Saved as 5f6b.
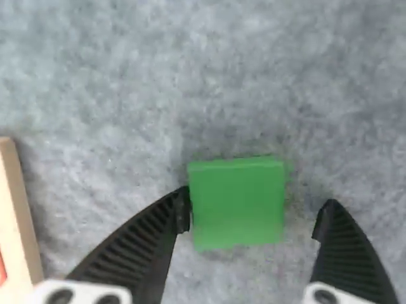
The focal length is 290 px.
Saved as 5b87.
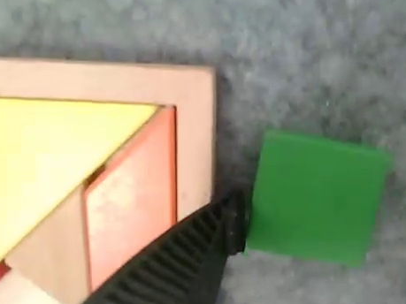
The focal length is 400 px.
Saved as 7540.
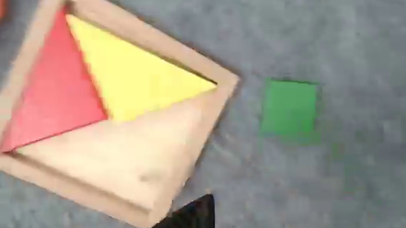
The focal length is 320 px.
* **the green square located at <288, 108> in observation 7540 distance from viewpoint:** 22.5 cm
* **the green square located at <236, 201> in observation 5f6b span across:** 3.8 cm
